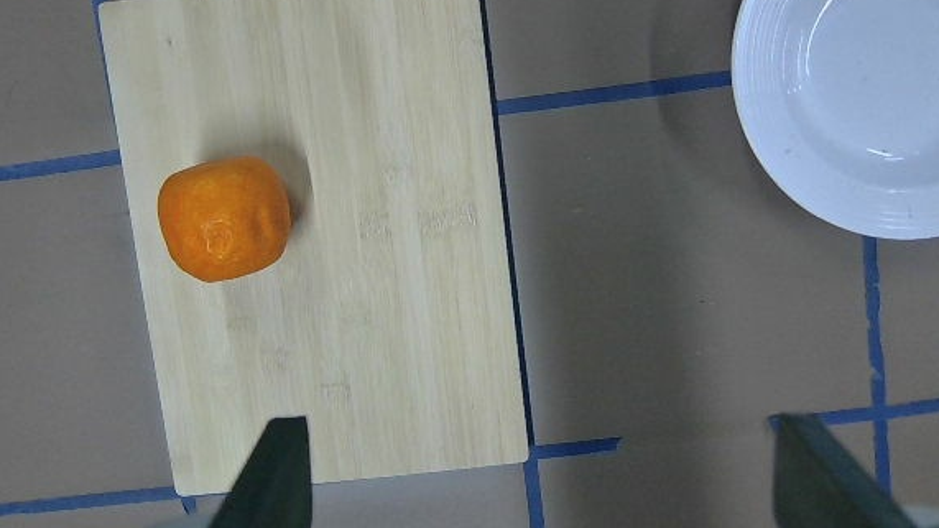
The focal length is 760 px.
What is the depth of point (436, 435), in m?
0.504
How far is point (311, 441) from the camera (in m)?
0.505
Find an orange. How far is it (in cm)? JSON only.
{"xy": [226, 217], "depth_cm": 43.2}
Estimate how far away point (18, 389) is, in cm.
51.9
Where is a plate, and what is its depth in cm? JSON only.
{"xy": [864, 53], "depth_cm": 48.5}
